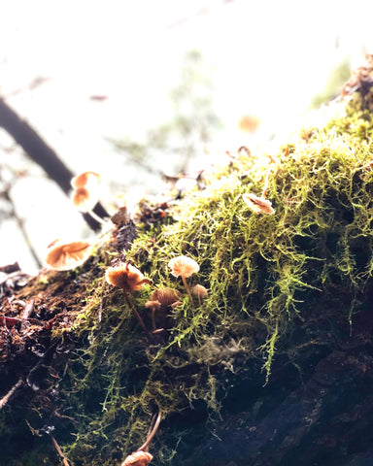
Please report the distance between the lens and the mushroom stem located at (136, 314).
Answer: I'd say 147mm.
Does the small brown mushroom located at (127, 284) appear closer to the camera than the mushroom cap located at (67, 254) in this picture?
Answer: yes
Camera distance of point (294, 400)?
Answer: 139mm or so.
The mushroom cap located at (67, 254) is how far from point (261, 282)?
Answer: 75mm
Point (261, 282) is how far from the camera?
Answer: Maybe 152mm.
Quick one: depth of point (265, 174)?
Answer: 170mm from the camera.
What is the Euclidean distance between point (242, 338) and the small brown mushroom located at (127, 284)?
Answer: My estimate is 41mm.
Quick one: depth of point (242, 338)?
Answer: Maybe 143mm.
